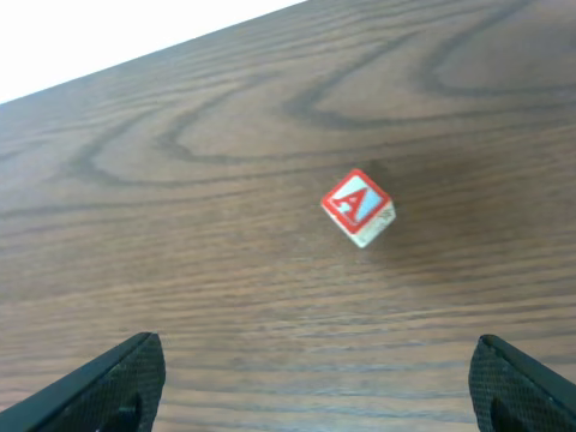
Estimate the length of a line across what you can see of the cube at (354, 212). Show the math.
Actual size ≈ 3.2 cm
Endpoints: (340, 227), (380, 187)
Apparent size = √((380 − 340)² + (227 − 187)²) = 57 px
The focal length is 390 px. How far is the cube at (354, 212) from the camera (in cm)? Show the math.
Depth = focal length × actual size ÷ apparent size = 390 × 3.2 ÷ 57 = 21.9 cm
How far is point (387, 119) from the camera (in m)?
0.27
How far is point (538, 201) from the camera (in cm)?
22.5
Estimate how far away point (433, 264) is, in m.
0.23
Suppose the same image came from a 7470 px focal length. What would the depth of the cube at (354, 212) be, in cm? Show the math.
Depth = focal length × actual size ÷ apparent size = 7470 × 3.2 ÷ 57 = 419.4 cm
